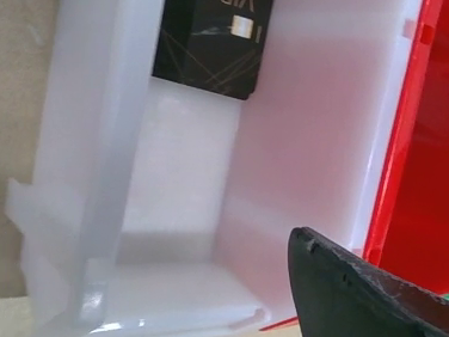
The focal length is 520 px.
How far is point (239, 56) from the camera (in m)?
0.236
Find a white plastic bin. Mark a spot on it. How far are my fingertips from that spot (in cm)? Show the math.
Where the fingertips would meet: at (138, 240), depth ≈ 14.8 cm
White plastic bin: at (184, 172), depth ≈ 24.4 cm
Ahead = object depth − fingertip depth = 24.4 − 14.8 = 9.6 cm
Right of the fingertips ≈ 1.7 cm
Down from the fingertips ≈ -1.6 cm
Total distance = √(ahead² + right² + down²) = √(9.6² + 1.7² + (-1.6)²) = 9.9 cm
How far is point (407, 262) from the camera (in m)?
0.301
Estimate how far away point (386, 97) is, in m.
0.191
